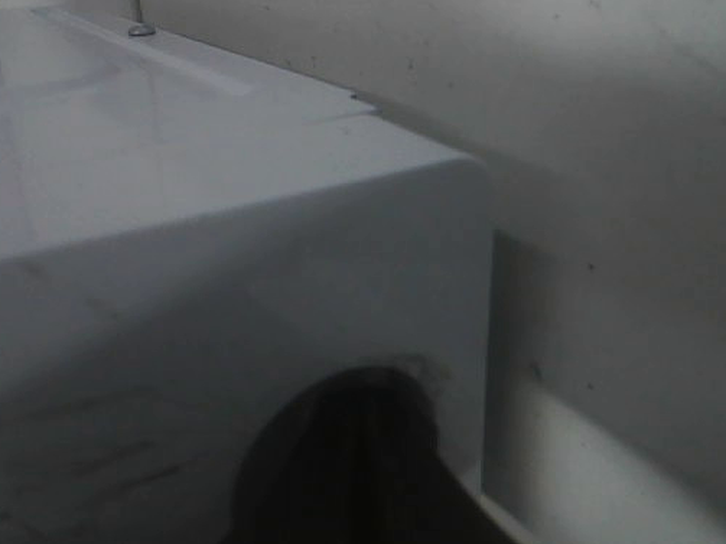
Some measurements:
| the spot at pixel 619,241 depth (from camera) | 11.4cm |
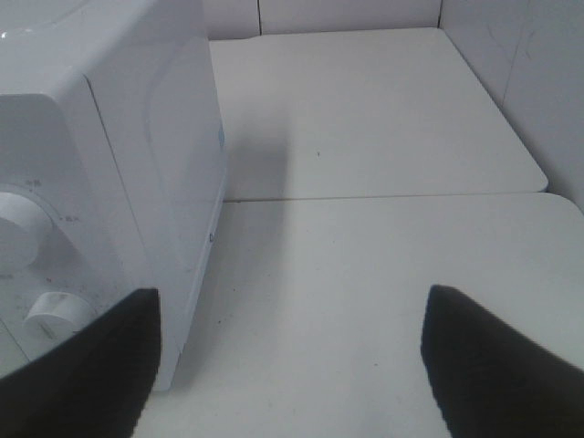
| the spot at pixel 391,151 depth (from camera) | 62.7cm |
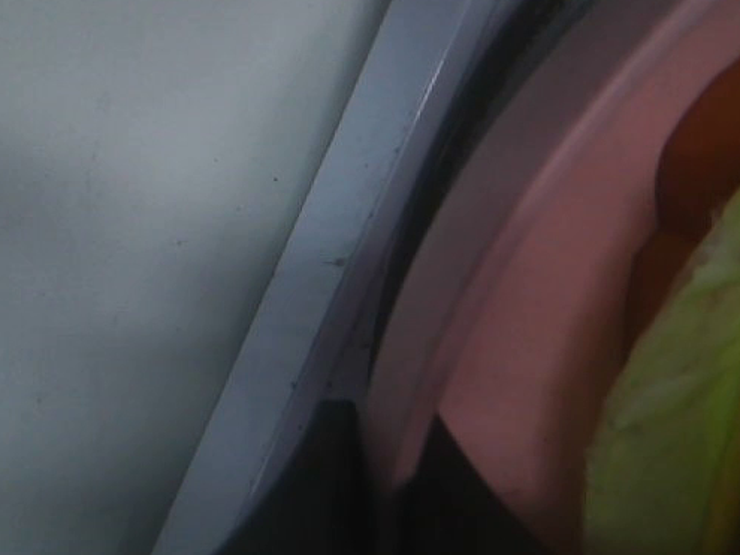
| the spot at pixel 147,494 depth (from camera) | 21.7cm |
